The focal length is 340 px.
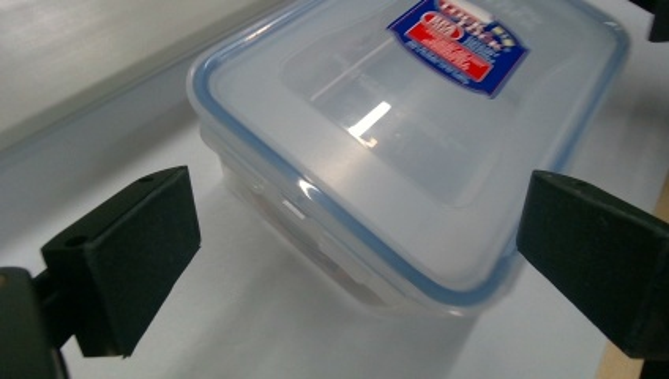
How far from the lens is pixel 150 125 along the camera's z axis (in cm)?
18.1

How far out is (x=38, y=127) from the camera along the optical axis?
156 mm

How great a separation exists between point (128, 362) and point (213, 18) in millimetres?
185

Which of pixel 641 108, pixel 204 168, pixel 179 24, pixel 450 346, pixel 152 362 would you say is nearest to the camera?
pixel 152 362

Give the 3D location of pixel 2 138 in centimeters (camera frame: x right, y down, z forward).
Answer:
(-14.5, -2.2, 14.8)

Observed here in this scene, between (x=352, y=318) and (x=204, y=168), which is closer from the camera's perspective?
(x=352, y=318)

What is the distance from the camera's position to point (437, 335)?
15.6 cm

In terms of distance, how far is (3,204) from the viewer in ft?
0.487

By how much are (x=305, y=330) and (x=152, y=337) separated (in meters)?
0.061

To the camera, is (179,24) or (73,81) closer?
(73,81)

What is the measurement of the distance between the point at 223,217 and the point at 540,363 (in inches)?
6.45

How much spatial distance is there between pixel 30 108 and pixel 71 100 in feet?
0.052

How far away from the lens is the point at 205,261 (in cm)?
15.2

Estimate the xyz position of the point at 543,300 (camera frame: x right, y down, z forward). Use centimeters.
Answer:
(10.7, 5.7, 17.4)

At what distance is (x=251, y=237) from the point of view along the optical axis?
16.2 cm

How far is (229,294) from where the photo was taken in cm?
14.8

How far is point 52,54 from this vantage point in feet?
0.565
